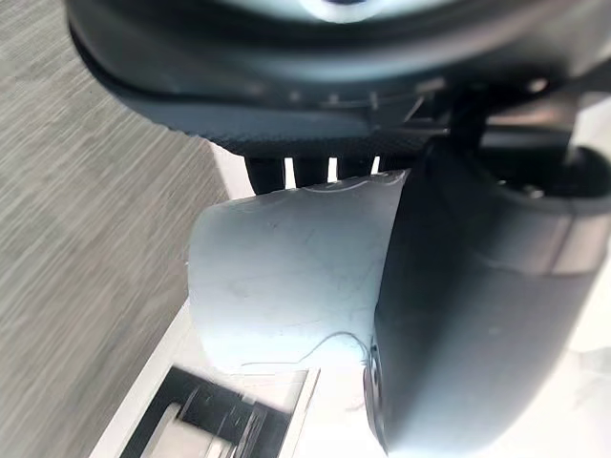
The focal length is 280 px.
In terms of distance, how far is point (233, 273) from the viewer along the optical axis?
8.2 centimetres

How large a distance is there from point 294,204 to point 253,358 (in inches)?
1.87

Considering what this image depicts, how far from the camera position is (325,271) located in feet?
0.253

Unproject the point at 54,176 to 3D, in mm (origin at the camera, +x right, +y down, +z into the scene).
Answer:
(-713, -178, 768)

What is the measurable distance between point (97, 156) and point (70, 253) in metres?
0.311

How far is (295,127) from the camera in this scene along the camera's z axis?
0.061m

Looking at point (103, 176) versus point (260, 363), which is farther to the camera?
point (103, 176)

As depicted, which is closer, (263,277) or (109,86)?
(109,86)

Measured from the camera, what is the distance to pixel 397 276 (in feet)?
0.212

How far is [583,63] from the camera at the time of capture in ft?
0.140

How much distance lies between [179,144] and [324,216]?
128.3cm

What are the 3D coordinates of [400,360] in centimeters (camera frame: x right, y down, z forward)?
(1.9, 2.7, 6.5)

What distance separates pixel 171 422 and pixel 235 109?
4.123ft

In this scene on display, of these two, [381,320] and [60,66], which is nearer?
[381,320]

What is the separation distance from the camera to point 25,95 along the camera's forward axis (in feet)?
2.114

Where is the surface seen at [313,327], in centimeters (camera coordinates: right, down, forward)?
(-0.1, 2.3, 7.8)

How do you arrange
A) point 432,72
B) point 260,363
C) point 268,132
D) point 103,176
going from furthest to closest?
point 103,176
point 260,363
point 268,132
point 432,72

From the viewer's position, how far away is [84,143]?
813mm

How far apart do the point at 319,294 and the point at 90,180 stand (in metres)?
1.070

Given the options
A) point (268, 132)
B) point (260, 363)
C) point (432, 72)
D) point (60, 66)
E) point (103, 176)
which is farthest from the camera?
point (103, 176)

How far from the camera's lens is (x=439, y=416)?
0.206 feet

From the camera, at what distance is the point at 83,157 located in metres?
0.823
